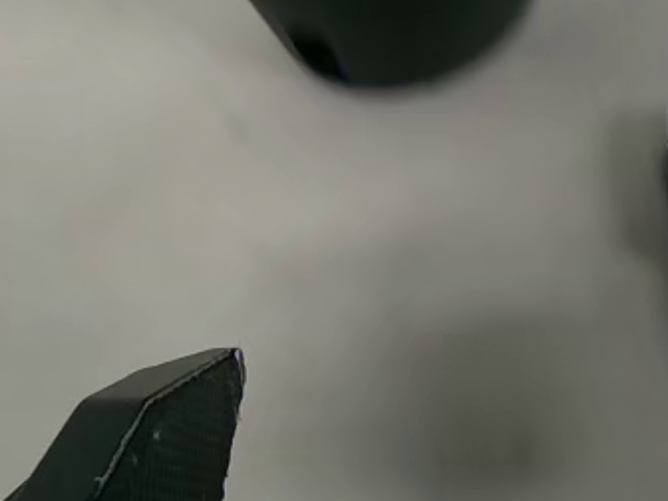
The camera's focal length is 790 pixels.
In this image, the depth of the spot at pixel (633,22) is roughly 16.1 cm.
Seen from the camera, the spot at pixel (430,118) lies at a depth of 16.8 cm.
The spot at pixel (436,450) and the spot at pixel (549,323) are 3.2 cm apart.
The spot at pixel (549,323) has a depth from the camera of 14.1 cm.
